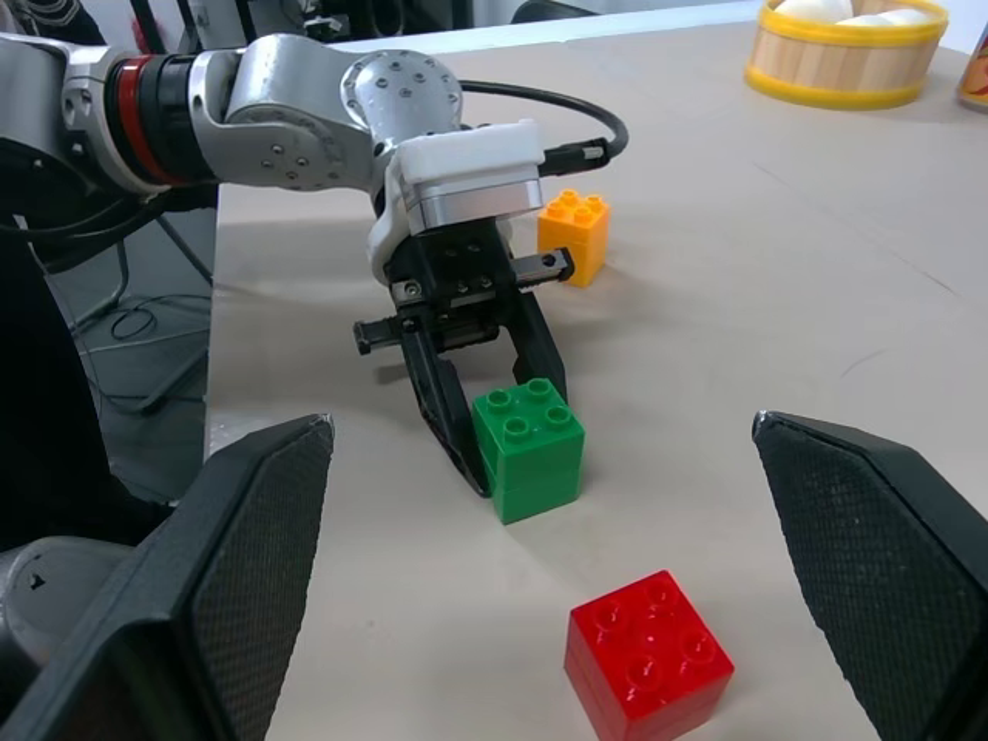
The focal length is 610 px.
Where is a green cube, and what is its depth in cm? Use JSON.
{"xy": [530, 436], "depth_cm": 19.9}
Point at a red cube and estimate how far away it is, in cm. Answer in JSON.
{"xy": [650, 672], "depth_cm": 15.0}
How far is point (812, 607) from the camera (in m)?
0.09
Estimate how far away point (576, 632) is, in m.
0.16
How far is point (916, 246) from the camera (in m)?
0.35
